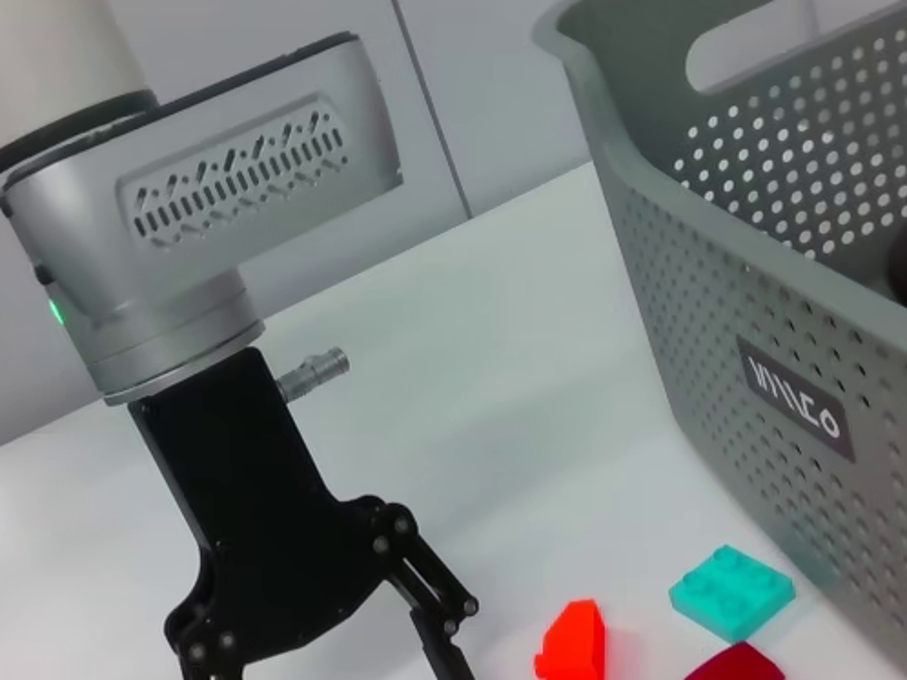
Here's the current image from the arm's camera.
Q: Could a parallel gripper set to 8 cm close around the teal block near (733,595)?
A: Yes.
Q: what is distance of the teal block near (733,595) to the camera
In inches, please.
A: 15.5 in.
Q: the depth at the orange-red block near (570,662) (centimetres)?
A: 38.8 cm.
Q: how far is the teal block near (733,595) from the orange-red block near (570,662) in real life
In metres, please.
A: 0.063 m.
